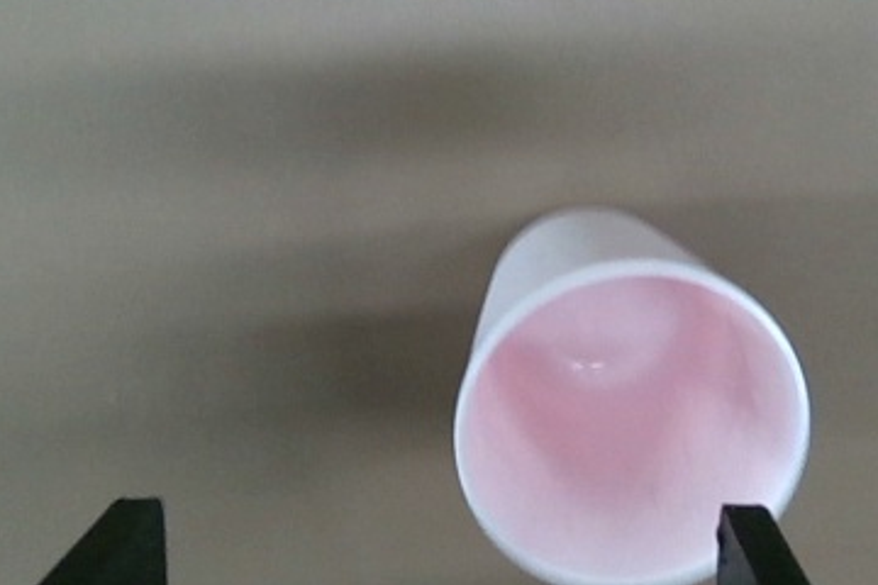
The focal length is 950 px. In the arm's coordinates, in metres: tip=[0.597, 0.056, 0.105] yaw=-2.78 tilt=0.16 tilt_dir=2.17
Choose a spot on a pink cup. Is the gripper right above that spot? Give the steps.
Pink cup: at (630, 391)
Where the gripper would land: (449, 429)
Gap right in the picture ~ 0.048 m
Gap up in the picture ~ -0.025 m, ignoring height (the point only appears above the landing spot because of the viewpoint)
Picture right, in the arm's axes = (cos(yaw), sin(yaw)) = (cos(-2.78), sin(-2.78)) = (-0.935, -0.354)
Picture up, in the arm's axes = (-sin(yaw), cos(yaw)) = (0.354, -0.935)
Move = gap right * picture right + gap up * picture up = 0.048 * (-0.935, -0.354) + (-0.025) * (0.354, -0.935) = (-0.054, 0.006) m
Target = tip + move = (0.597, 0.056) + (-0.054, 0.006) = (0.543, 0.062) m
Distance to move = sqrt((-0.054)**2 + 0.006**2) = 0.054 m
Lined up (within 0.02 m)? 0.054 >= 0.02, so no
